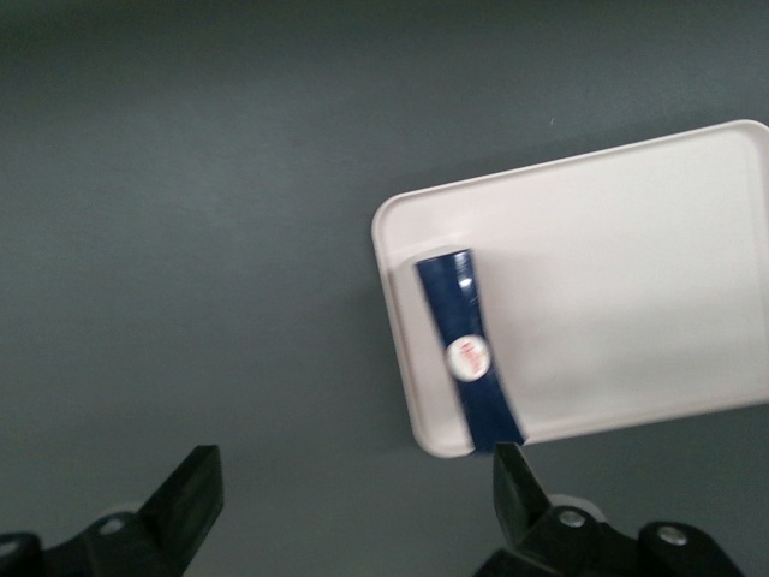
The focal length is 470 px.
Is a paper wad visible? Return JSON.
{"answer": false}
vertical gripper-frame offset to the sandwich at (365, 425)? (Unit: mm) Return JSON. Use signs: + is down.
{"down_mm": null}
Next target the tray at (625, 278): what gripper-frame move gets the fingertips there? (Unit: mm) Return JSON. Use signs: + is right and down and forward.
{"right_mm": 232, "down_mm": -23, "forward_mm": 269}
